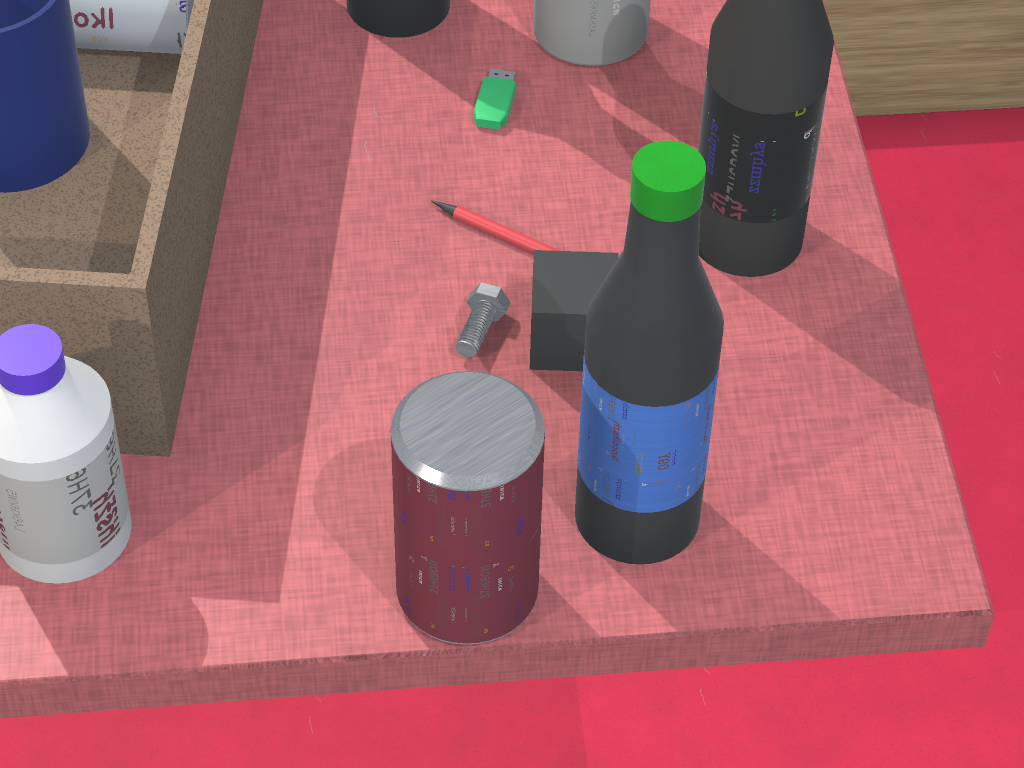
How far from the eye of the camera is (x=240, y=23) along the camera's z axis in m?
1.306

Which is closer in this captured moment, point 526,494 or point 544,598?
point 526,494

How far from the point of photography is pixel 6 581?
1.116 meters

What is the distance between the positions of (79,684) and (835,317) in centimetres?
42.6

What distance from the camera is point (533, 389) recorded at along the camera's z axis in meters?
1.198

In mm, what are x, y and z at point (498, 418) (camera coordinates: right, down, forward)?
(-6, 15, 1026)

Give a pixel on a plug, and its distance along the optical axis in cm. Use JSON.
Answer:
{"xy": [495, 99], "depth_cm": 132.4}

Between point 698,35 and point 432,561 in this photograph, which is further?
point 698,35

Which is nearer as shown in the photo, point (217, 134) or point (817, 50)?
point (817, 50)

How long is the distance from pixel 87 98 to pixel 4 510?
0.326 meters

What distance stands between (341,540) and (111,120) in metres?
0.316

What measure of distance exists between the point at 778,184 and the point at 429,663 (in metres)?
0.303

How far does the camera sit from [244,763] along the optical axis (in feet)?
6.413

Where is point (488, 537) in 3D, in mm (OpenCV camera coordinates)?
(-10, 66, 1033)

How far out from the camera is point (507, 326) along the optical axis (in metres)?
1.225

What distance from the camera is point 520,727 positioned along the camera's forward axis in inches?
78.01

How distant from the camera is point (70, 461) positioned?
3.459 ft

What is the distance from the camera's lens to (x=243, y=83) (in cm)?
133.0
